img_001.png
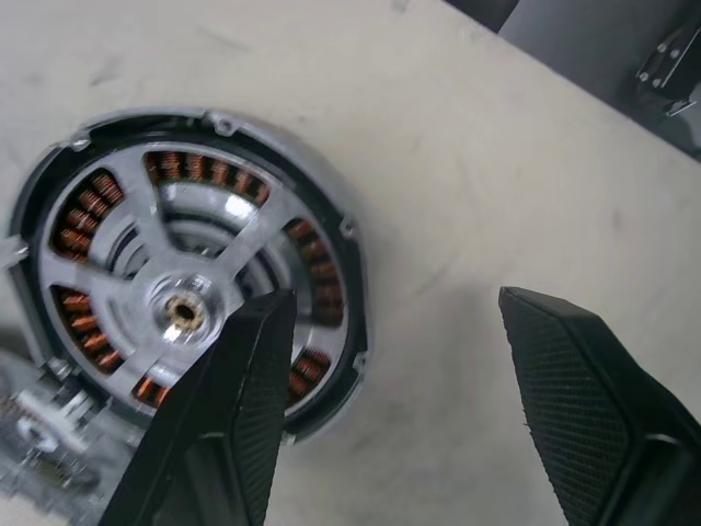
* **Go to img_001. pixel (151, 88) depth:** 110mm
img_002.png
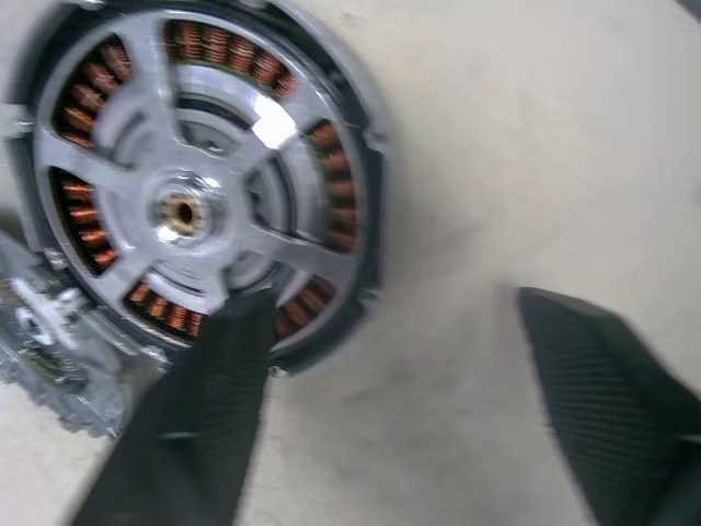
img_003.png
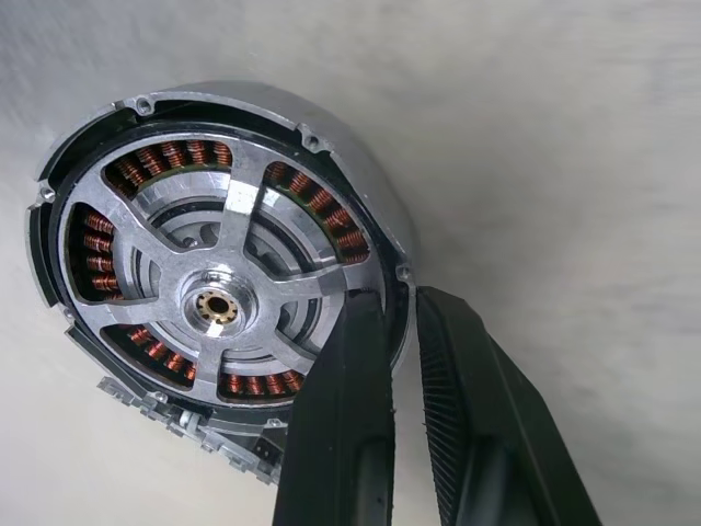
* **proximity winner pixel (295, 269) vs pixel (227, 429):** pixel (295, 269)
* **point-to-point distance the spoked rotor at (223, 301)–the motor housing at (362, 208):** 43mm
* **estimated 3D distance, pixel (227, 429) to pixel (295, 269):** 60mm
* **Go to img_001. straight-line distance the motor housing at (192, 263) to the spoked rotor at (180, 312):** 13mm
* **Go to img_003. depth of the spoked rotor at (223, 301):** 109mm
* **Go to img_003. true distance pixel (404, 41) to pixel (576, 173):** 49mm
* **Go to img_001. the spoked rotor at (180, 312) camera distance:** 104mm
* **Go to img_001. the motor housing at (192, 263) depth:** 100mm
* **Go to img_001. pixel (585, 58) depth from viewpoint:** 108mm
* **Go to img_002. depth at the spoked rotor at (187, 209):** 98mm
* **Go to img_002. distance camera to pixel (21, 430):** 183mm
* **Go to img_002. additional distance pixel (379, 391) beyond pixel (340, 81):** 49mm
